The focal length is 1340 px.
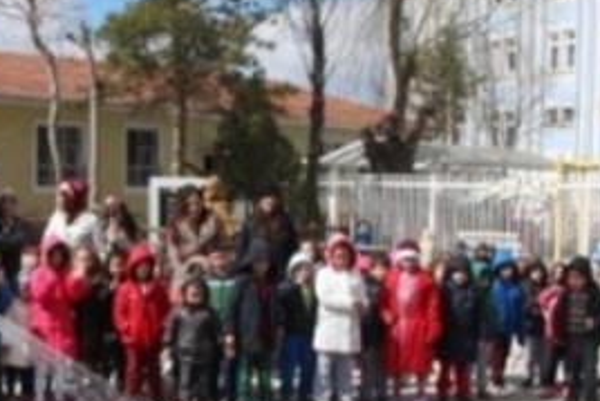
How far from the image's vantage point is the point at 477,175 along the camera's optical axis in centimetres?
2937

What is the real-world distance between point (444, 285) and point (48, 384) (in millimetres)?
3225

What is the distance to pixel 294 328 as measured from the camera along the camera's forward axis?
33.5 feet

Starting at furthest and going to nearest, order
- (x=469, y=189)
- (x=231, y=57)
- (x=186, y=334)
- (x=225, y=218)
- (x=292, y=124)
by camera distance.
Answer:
(x=292, y=124) > (x=231, y=57) > (x=469, y=189) > (x=225, y=218) > (x=186, y=334)

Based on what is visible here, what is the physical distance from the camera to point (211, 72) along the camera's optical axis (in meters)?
28.5

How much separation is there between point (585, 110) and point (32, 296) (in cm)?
4120

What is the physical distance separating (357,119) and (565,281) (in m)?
31.0

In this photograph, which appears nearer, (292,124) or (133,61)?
(133,61)

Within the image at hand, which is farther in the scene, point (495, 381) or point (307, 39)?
point (307, 39)

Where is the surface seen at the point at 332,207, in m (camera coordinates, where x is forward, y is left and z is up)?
(25.94, -0.61, -0.14)

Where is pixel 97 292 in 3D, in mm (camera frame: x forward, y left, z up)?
(10231, 1554, -700)

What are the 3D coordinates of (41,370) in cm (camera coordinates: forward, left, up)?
(1003, 196, -129)

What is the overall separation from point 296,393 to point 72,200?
2.39 metres

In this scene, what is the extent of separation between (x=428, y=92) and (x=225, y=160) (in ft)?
48.9

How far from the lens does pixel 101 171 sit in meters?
32.4

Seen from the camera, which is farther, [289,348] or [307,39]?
[307,39]

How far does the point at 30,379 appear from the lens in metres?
10.3

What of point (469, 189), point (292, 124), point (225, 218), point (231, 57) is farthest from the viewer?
point (292, 124)

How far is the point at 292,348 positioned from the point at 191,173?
20.6 m

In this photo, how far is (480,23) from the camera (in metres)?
36.2

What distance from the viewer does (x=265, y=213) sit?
35.0 ft

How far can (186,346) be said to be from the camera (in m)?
9.89

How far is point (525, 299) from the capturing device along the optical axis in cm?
1135
